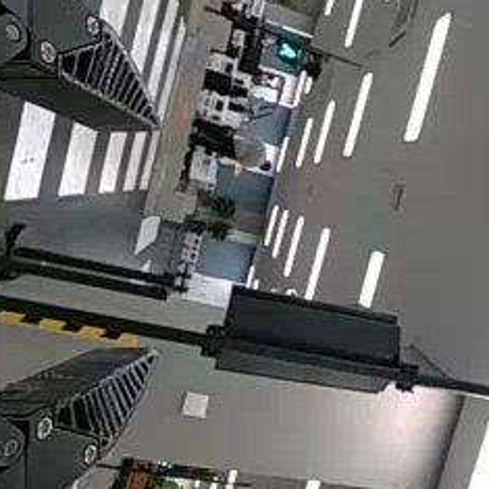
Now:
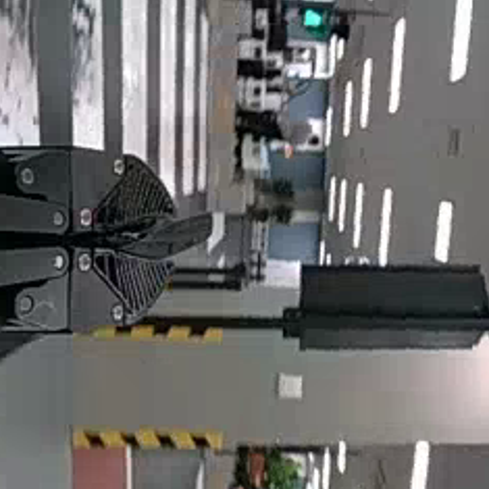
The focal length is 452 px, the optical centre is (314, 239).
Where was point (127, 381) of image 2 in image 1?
[23, 374]
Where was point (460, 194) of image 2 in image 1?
[394, 246]
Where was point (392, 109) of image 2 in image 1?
[346, 152]
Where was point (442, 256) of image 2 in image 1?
[366, 302]
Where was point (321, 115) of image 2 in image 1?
[277, 142]
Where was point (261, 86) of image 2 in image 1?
[224, 101]
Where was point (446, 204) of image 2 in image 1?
[378, 255]
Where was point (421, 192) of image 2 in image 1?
[358, 237]
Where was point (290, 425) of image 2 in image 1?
[186, 444]
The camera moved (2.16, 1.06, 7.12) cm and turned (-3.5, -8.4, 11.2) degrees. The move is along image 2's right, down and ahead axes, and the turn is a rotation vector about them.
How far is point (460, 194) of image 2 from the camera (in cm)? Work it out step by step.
In image 1: (394, 246)
Lens distortion: small
Without the rotation = (394, 246) rotated by (3.5, 8.4, -11.2) degrees = (462, 195)
Shift in x = 462 − 460 = 2 px, too small to triangulate
Depth ≈ 404.5 cm
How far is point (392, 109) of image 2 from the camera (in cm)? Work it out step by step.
In image 1: (346, 152)
Lens distortion: small
Without the rotation = (346, 152) rotated by (3.5, 8.4, -11.2) degrees = (393, 110)
Shift in x = 393 − 392 = 1 px, too small to triangulate
Depth ≈ 664.5 cm
